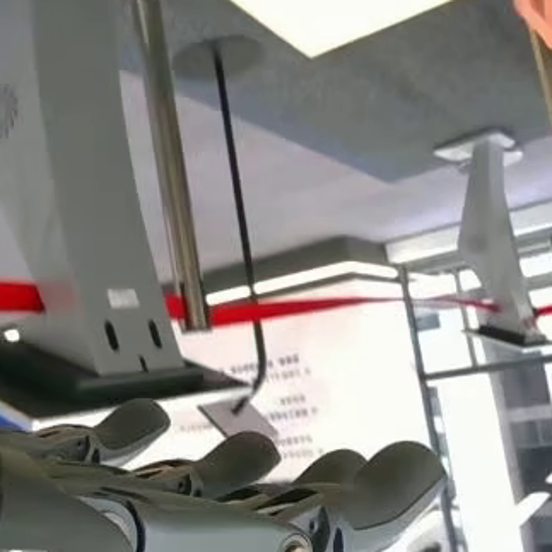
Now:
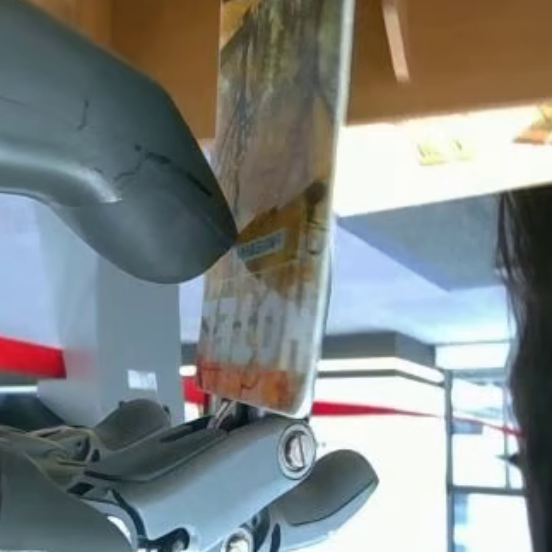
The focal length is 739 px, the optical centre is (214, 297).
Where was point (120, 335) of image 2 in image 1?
[91, 254]
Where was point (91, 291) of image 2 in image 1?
[53, 217]
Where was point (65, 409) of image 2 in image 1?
[51, 342]
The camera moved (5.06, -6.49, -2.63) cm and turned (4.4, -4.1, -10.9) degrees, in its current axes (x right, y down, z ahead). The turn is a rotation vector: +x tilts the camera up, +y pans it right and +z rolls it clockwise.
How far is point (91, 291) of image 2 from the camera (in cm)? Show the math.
Same point in image 1: (53, 217)
Lens distortion: small
With the camera's turn undone = (53, 217) rotated by (-4.4, 4.1, 10.9) degrees = (121, 251)
Disparity in y = 251 − 291 = -40 px
Pixels from centre = 251 − 297 = -46 px
Depth = (focal length × move down − pixels from centre × move ahead) ÷ disparity = (739 × (-6.49) − (-46) × (-2.63)) ÷ (-40) = (-4796.11 − 120.98) ÷ (-40) = -4917.09 ÷ (-40) = 122.9 cm
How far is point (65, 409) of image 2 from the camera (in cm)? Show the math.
Same point in image 1: (51, 342)
Lens distortion: small
With the camera's turn undone = (51, 342) rotated by (-4.4, 4.1, 10.9) degrees = (94, 371)
Disparity in y = 371 − 409 = -38 px
Pixels from centre = 371 − 297 = 74 px
Depth = (focal length × move down − pixels from centre × move ahead) ÷ disparity = (739 × (-6.49) − 74 × (-2.63)) ÷ (-38) = (-4796.11 − (-194.62)) ÷ (-38) = -4601.49 ÷ (-38) = 121.1 cm
